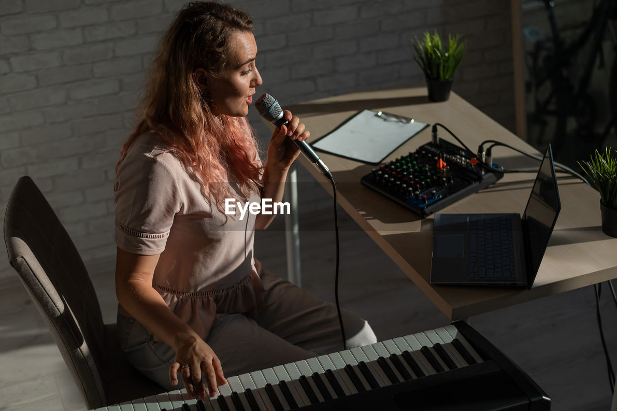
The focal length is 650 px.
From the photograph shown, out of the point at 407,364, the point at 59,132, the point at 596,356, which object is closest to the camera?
the point at 407,364

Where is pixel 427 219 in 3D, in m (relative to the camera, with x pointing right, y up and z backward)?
(0.29, -0.03, -1.62)

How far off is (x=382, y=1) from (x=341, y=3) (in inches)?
7.7

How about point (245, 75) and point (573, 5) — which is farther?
point (573, 5)

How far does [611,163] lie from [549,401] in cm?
64

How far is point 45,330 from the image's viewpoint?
2.51 metres

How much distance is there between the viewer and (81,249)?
9.41ft

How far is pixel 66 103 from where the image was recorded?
262 centimetres

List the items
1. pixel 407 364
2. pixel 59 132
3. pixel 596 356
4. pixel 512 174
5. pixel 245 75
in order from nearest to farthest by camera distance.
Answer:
pixel 407 364 < pixel 245 75 < pixel 512 174 < pixel 596 356 < pixel 59 132

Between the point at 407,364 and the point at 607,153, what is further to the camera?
the point at 607,153

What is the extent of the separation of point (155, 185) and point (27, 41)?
4.79 feet

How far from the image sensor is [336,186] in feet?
5.84

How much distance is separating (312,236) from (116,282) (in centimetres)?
172

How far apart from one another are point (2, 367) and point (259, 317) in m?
1.18

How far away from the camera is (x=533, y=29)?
9.04 feet

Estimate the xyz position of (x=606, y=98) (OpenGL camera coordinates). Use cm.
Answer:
(121, 43, -266)

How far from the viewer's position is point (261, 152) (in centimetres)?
179

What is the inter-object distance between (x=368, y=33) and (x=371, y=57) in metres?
0.11

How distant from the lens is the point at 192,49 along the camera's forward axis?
1.41 m

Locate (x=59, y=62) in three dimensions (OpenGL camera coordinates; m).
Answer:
(-0.97, 0.56, -2.56)

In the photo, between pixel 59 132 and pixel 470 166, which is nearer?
pixel 470 166

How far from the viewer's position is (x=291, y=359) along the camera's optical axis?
1.49 metres

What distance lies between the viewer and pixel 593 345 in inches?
90.0
